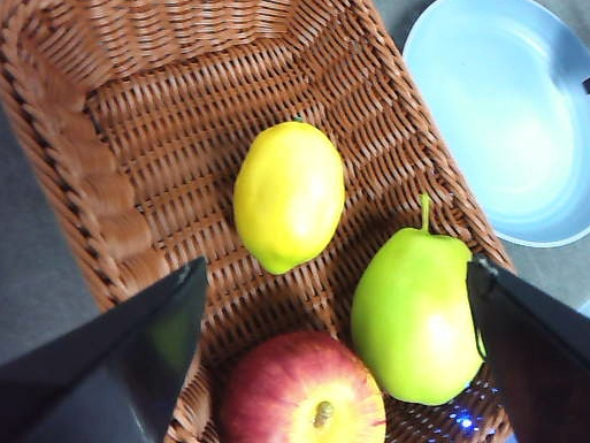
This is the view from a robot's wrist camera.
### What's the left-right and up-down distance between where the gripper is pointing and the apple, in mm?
Left 15 mm, down 98 mm.

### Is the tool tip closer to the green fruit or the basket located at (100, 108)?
The green fruit.

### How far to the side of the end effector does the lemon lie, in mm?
Left 25 mm.

